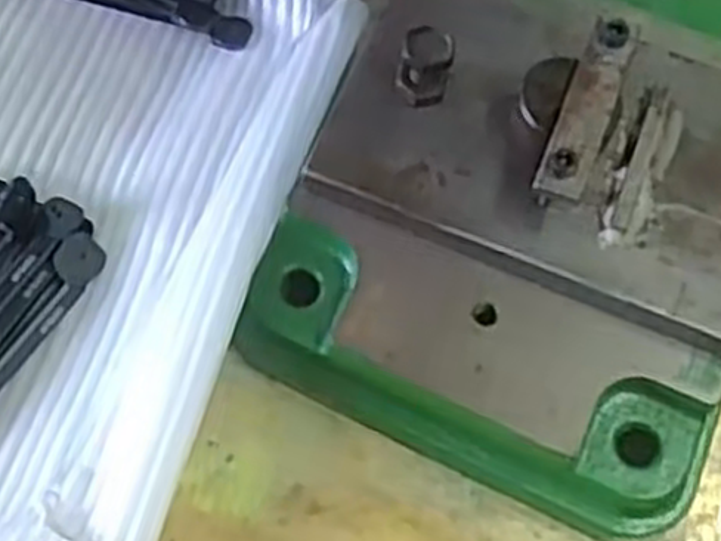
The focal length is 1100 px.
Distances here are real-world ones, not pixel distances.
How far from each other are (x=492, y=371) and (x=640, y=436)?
52mm

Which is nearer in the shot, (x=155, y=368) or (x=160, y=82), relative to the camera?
(x=155, y=368)

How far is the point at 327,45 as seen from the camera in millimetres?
414

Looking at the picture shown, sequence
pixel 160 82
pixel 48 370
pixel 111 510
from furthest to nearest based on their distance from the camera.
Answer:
1. pixel 160 82
2. pixel 48 370
3. pixel 111 510

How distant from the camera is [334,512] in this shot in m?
0.37

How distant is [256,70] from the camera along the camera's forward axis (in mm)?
422

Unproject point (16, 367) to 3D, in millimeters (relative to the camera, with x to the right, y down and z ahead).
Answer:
(-117, 32, 376)

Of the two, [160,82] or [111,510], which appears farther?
[160,82]

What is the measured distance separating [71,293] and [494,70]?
0.17 m

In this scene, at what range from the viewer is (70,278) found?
1.271 ft

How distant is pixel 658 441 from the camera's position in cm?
36.2

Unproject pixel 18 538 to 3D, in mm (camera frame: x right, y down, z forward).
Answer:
(-102, 79, 336)

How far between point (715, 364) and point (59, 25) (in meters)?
0.28

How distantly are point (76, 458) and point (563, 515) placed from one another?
15.5 centimetres

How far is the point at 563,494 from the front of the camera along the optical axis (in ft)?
1.18

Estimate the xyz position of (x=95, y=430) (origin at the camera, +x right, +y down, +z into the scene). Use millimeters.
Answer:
(-86, 51, 360)

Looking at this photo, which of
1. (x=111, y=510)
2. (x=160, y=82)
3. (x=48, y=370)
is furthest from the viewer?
(x=160, y=82)

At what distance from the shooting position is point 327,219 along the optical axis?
0.37 m

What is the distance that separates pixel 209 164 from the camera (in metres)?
0.40

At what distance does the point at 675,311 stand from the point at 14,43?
0.27 metres

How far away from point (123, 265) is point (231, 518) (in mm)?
95

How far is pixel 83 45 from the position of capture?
1.417ft
